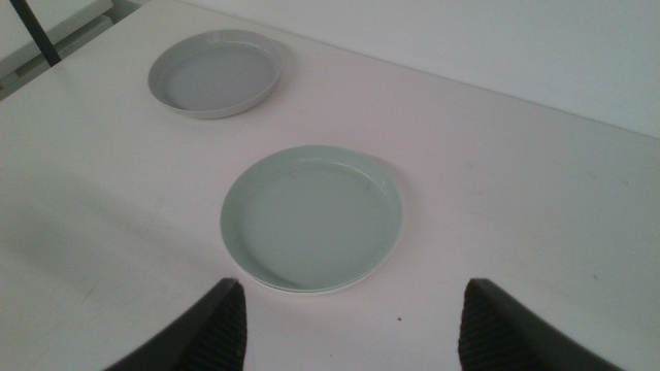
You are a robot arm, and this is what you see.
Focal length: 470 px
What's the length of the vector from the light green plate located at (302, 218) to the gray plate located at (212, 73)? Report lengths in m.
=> 0.297 meters.
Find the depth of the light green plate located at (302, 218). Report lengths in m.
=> 0.502 meters.
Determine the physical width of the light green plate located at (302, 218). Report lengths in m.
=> 0.188 meters.
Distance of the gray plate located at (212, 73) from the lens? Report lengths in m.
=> 0.675 meters.
